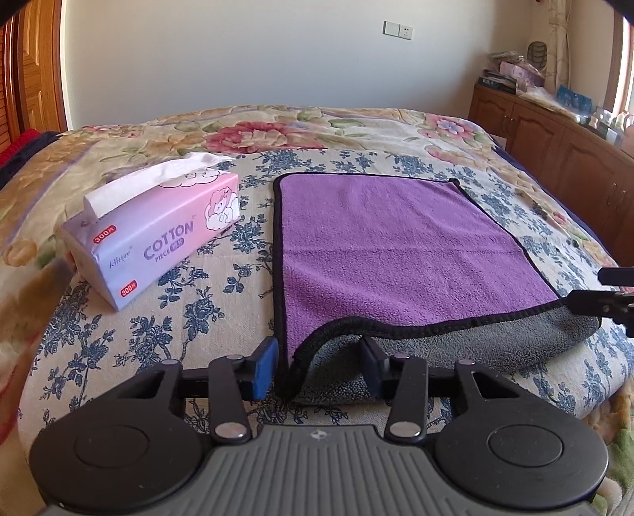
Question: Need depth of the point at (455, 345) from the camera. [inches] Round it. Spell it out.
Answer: seven inches

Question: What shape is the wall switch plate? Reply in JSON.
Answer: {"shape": "rectangular"}

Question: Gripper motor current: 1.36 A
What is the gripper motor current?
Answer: The gripper motor current is 1.36 A.

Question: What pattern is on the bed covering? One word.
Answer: Floral

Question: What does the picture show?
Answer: A black gripper is at a partly folded purple and grey cloth on a flower-patterned bed, with a pink tissue pack to the left and wooden cabinets behind.

